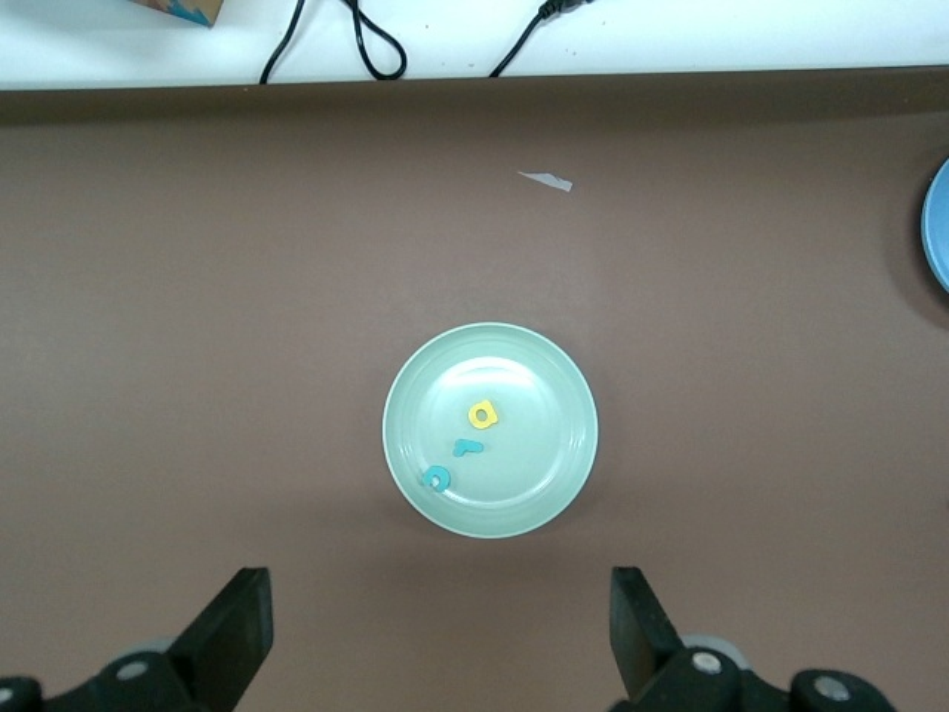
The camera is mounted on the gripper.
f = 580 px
the green plate near <541, 475> depth along approach from the jaw tips: 37.2 centimetres
the green plate near <541, 475> L/R of the fingertips: Right
